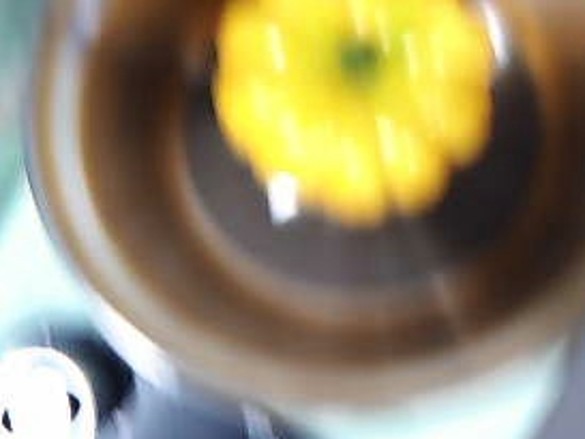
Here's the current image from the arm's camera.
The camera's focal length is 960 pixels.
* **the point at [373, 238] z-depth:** 0.27 m.
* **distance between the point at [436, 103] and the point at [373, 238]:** 0.04 m.
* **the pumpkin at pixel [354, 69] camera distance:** 0.26 m.
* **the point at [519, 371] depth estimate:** 0.22 m.
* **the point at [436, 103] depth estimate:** 0.26 m.
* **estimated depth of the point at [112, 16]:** 0.24 m.
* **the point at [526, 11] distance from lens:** 0.24 m.
